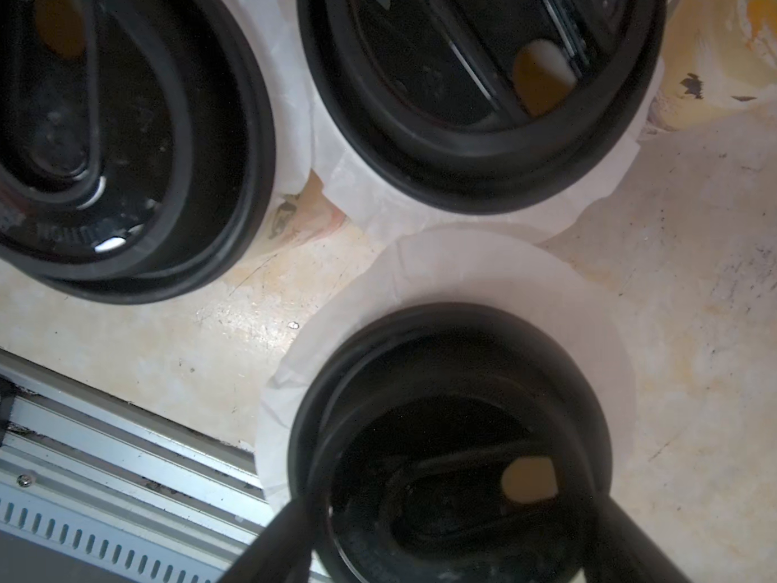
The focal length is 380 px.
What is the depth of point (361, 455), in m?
0.093
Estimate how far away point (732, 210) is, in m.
0.278
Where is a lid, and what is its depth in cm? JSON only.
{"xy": [483, 87], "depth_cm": 8.4}
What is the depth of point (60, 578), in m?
0.316
